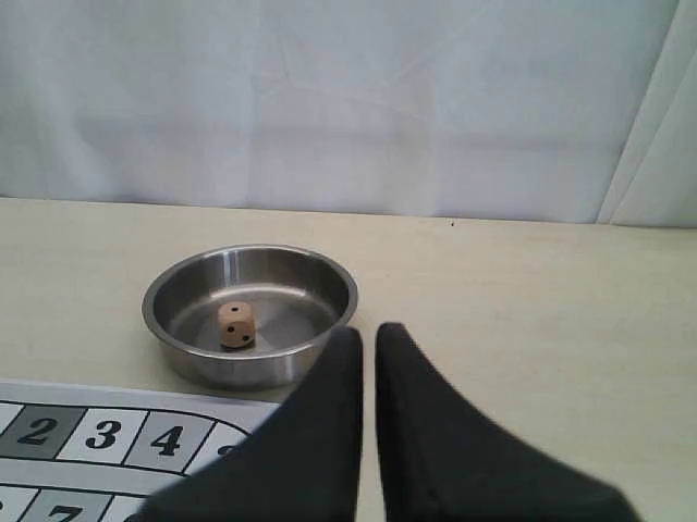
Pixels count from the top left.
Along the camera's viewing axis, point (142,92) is 26 in out.
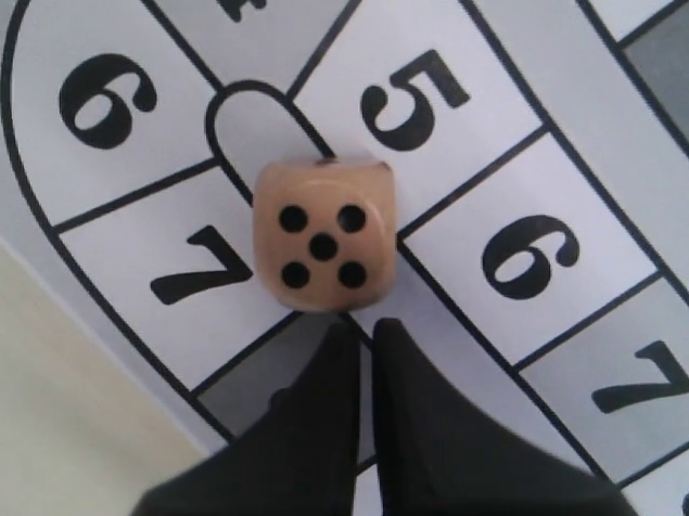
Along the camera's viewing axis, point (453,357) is 6 in out.
